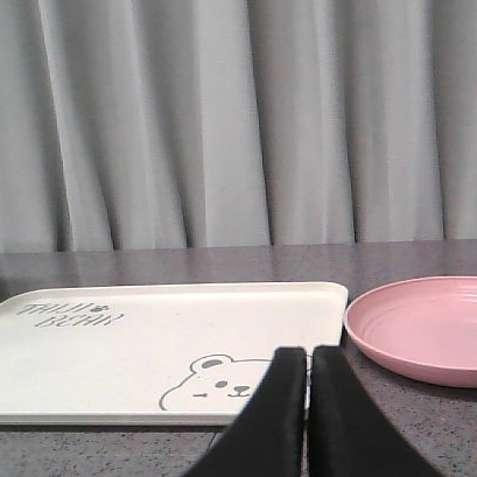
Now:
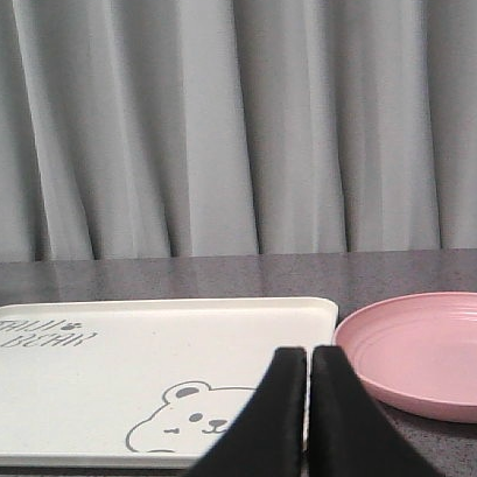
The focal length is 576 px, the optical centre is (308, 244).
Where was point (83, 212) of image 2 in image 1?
[104, 205]
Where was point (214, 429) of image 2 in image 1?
[238, 394]
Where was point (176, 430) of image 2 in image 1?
[204, 395]
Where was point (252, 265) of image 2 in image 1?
[265, 254]
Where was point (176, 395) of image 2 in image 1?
[202, 366]
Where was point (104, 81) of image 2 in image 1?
[125, 80]
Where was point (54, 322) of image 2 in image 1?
[83, 305]
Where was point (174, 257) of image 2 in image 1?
[190, 247]
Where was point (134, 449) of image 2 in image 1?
[167, 410]
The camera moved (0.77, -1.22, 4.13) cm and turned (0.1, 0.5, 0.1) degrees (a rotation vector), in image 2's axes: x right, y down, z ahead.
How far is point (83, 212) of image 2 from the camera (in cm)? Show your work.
In image 1: (104, 205)
Lens distortion: small
With the camera's turn undone = (104, 205) rotated by (-0.1, -0.5, -0.1) degrees = (98, 206)
Disparity in x = 98 - 83 = 15 px
Pixels from centre = 98 - 308 = -210 px
Depth = (focal length * move right - pixels from centre * move ahead) / disparity = (576 * 0.77 - (-210) * 4.13) / 15 = (443.52 - (-867.3)) / 15 = 1310.82 / 15 = 87.4 cm
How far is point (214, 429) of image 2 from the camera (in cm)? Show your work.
In image 1: (238, 394)
Lens distortion: small
With the camera's turn undone = (238, 394) rotated by (-0.1, -0.5, -0.1) degrees = (233, 395)
Disparity in y = 395 - 429 = -34 px
Pixels from centre = 395 - 244 = 151 px
Depth = (focal length * move down - pixels from centre * move ahead) / disparity = (576 * (-1.22) - 151 * 4.13) / (-34) = (-702.72 - 623.63) / (-34) = -1326.35 / (-34) = 39.0 cm
